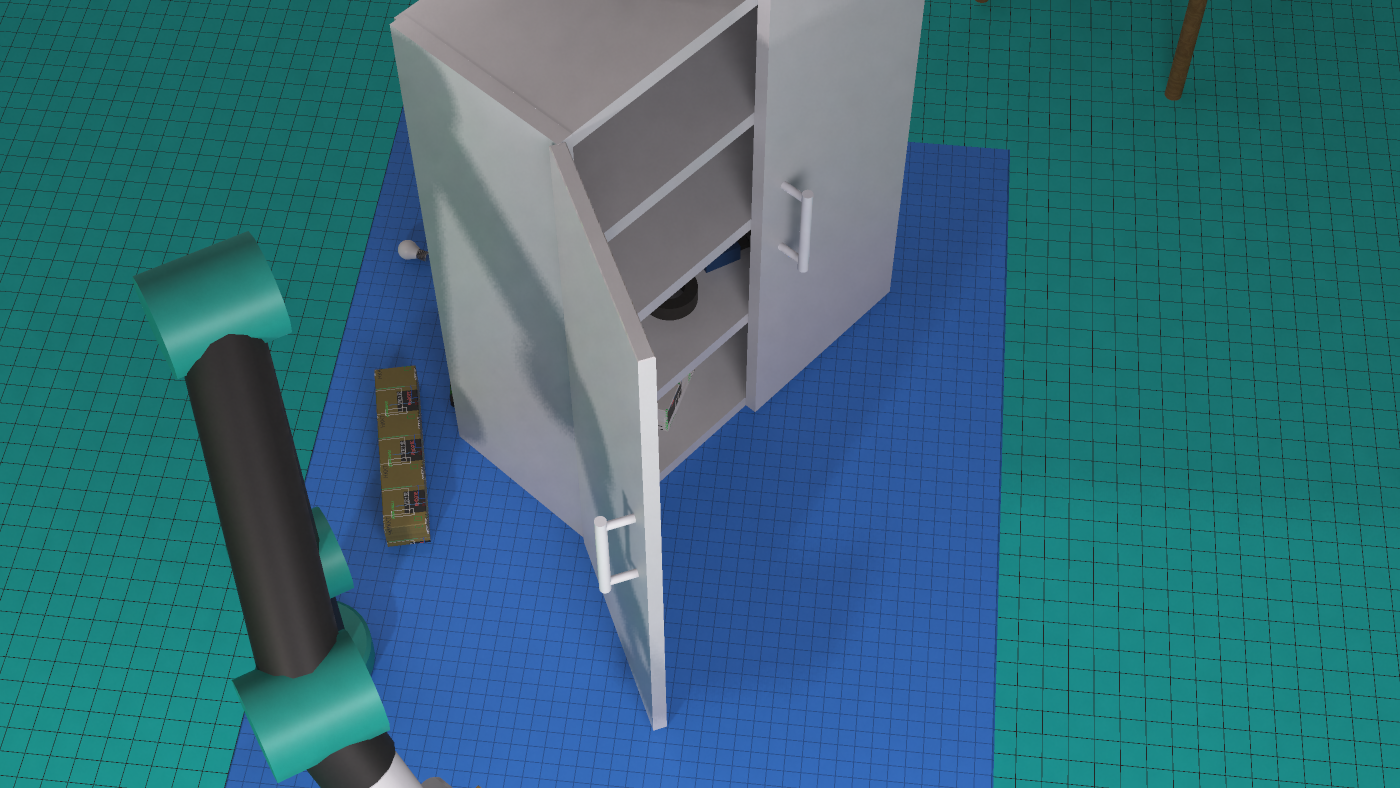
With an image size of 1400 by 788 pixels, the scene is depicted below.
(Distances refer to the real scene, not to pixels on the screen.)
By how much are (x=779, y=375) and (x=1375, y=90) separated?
167.8 cm

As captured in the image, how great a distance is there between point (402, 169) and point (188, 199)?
0.987 metres

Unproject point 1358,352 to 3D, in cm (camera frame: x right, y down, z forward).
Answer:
(99.9, -6.3, 311.1)

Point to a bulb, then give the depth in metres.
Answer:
[412,251], 2.326 metres

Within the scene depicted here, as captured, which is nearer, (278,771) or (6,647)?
(278,771)

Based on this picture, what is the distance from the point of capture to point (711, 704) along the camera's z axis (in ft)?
6.610

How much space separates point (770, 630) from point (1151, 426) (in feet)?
3.785

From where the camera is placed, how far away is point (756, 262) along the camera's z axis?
6.604 ft

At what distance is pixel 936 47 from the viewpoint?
3.487 metres

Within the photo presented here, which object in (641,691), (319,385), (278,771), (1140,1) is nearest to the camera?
(278,771)

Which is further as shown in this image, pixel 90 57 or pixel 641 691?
pixel 90 57

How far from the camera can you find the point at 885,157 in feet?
6.856

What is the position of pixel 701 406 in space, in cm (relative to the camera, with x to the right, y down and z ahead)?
(0.2, 1.3, 220.3)

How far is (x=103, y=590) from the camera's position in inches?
113.01

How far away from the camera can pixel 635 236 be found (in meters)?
1.957

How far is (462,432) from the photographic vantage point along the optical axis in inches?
86.09

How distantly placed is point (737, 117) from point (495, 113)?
0.877 feet

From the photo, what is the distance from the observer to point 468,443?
219.5 centimetres
